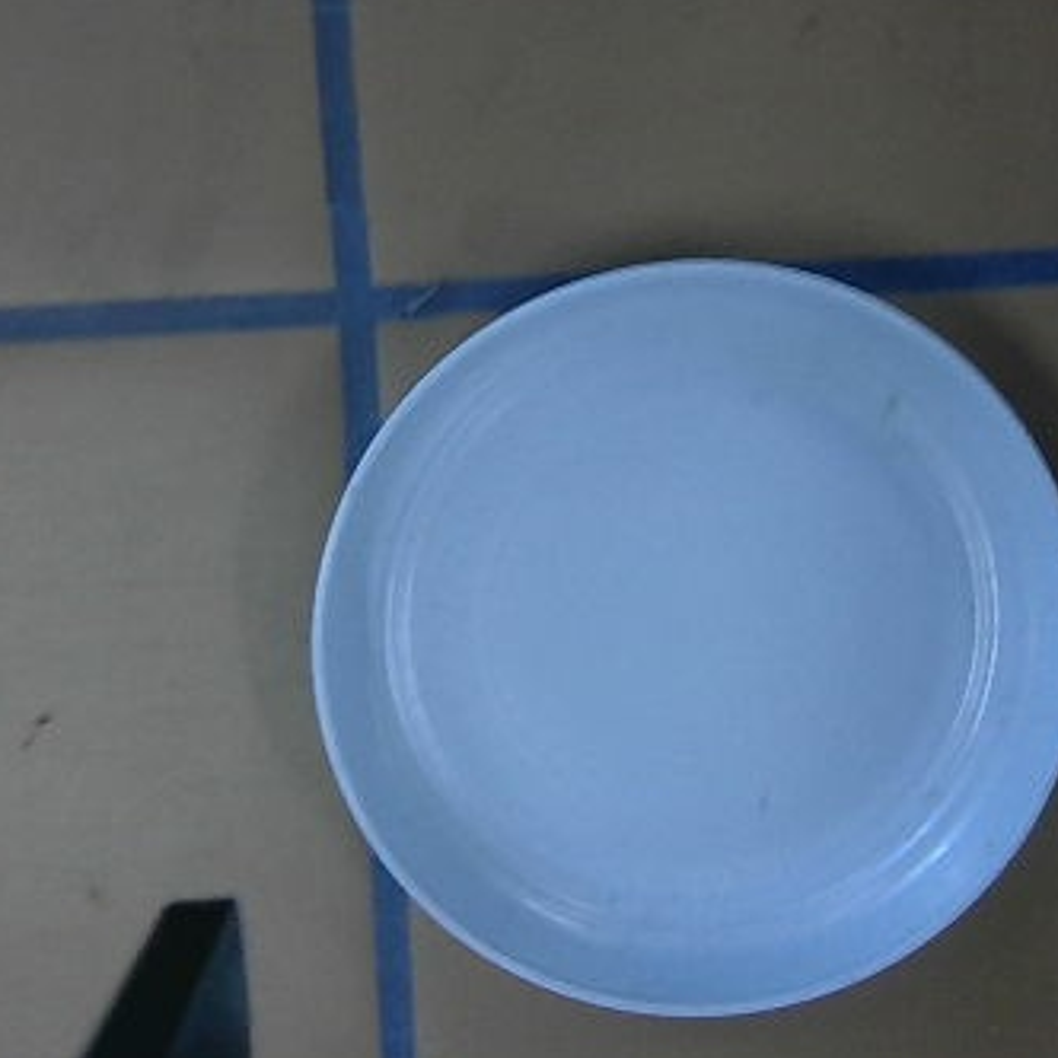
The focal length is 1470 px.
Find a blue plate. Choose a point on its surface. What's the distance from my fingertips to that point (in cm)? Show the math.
Where the fingertips would meet: pixel (689, 932), depth ~ 16.0 cm
Blue plate: pixel (702, 613), depth ~ 40.6 cm
Ahead = object depth - fingertip depth = 40.6 - 16.0 = 24.6 cm
Right of the fingertips ~ 2.0 cm
Down from the fingertips ~ 0.5 cm
Total distance = sqrt(ahead**2 + right**2 + down**2) = sqrt(24.6**2 + 2.0**2 + 0.5**2) = 24.7 cm
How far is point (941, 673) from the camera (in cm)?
40.6
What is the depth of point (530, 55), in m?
0.391
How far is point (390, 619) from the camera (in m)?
0.400
